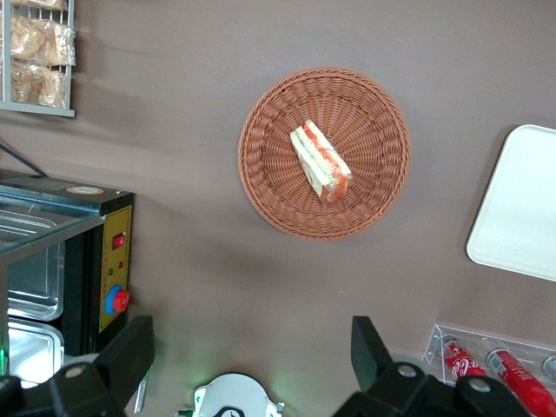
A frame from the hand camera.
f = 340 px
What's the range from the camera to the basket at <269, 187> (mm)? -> Roughly 632mm.
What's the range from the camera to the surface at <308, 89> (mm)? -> Roughly 579mm.
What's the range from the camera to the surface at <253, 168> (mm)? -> Roughly 609mm.
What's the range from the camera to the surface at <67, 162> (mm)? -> Roughly 660mm.
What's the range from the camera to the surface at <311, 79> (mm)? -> Roughly 554mm.
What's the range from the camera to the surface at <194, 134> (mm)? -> Roughly 634mm.
